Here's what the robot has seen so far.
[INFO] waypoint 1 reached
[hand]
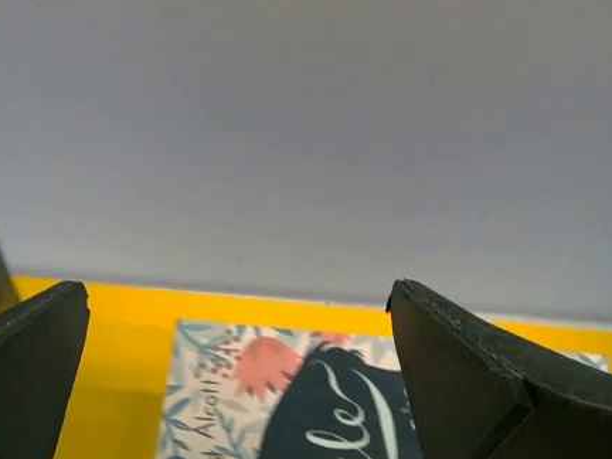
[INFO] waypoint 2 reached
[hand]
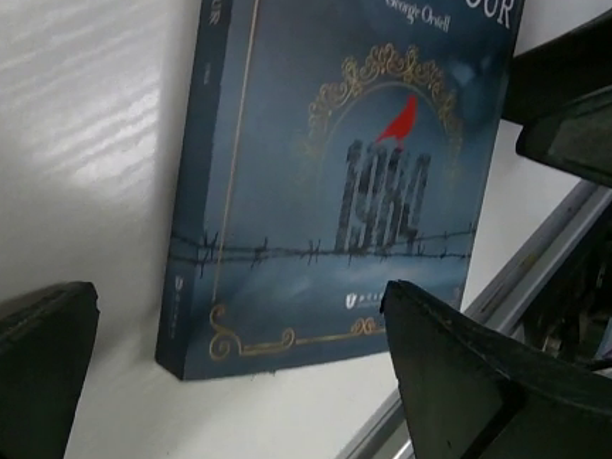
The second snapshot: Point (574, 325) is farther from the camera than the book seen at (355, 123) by 24 centimeters.
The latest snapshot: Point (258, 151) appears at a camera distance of 16 centimeters.
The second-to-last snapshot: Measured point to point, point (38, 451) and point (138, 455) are 18 centimeters apart.
